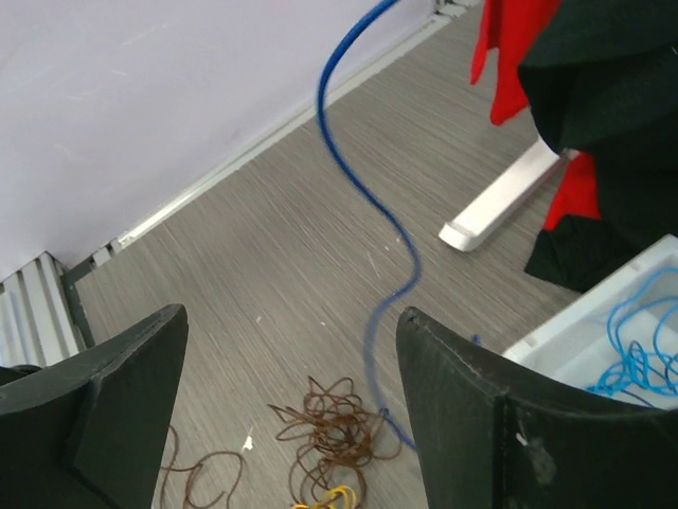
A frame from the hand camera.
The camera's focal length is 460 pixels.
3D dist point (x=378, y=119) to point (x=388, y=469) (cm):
41.4
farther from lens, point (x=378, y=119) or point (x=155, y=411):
point (x=378, y=119)
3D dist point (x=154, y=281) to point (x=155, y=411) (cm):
45.1
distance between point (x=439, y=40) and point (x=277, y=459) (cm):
57.8
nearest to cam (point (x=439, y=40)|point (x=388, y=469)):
point (x=388, y=469)
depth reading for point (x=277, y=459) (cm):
37.9
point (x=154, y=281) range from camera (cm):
52.9
